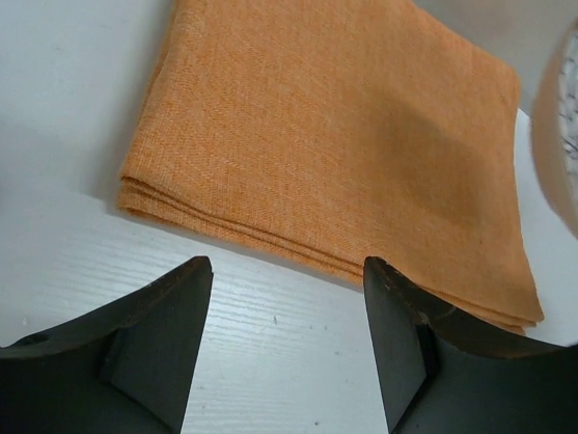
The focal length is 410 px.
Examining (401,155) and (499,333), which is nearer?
(499,333)

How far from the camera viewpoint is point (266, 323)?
0.263m

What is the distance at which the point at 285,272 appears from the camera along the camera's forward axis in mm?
283

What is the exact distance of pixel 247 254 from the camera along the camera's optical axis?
0.269 m

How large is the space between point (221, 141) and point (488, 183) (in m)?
0.344

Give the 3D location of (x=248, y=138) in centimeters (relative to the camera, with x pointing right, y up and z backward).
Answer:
(-2.8, 5.4, -28.5)

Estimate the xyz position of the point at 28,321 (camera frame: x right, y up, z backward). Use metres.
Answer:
(-0.121, -0.049, -0.192)

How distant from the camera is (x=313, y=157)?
319 mm

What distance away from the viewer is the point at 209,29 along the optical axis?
0.884 feet

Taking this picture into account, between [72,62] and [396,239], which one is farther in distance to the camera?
[396,239]

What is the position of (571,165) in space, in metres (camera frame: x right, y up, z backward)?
(0.192, 0.035, -0.265)

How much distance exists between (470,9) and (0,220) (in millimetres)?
566

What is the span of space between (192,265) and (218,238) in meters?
0.117

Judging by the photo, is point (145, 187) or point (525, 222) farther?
point (525, 222)

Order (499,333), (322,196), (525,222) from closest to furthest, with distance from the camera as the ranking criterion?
1. (499,333)
2. (322,196)
3. (525,222)

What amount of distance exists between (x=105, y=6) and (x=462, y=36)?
1.580ft

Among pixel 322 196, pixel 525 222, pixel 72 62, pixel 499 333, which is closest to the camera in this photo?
pixel 499 333

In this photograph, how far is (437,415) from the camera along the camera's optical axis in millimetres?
70

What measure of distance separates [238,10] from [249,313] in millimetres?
221

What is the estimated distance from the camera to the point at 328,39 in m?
0.372

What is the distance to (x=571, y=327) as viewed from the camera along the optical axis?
529 millimetres

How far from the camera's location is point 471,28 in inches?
21.48

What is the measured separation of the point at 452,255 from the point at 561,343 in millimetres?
259
